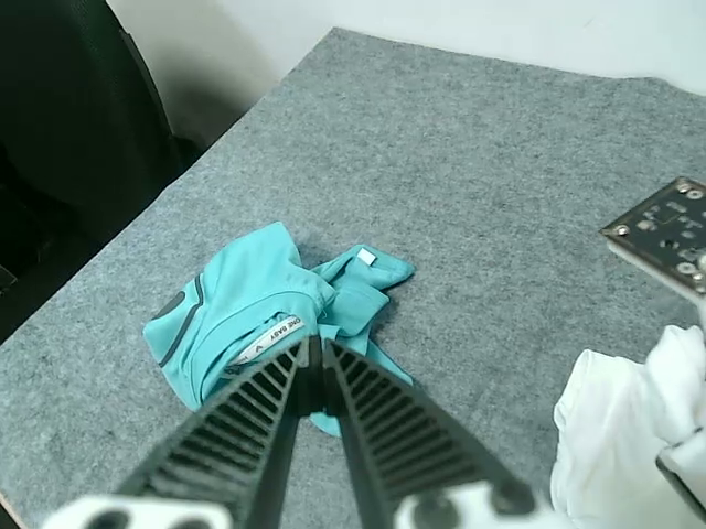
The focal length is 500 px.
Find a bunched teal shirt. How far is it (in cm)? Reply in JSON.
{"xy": [255, 314], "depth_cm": 34.5}
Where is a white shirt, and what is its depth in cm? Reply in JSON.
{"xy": [629, 423], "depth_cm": 28.2}
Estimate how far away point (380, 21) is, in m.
0.59
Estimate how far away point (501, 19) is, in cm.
51.3
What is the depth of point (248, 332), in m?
0.34
